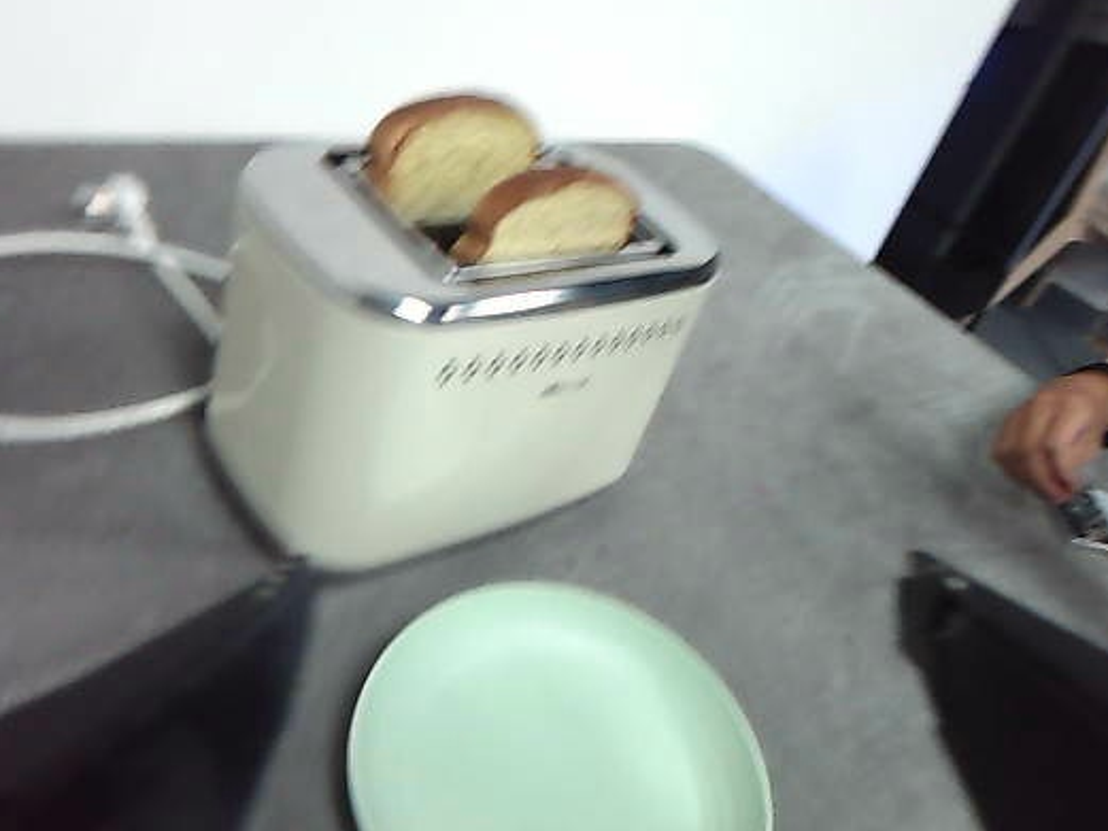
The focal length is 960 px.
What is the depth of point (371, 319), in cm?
40.9
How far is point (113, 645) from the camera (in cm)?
44.3
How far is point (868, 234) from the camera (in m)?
1.824
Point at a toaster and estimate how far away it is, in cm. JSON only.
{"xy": [447, 394], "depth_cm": 44.6}
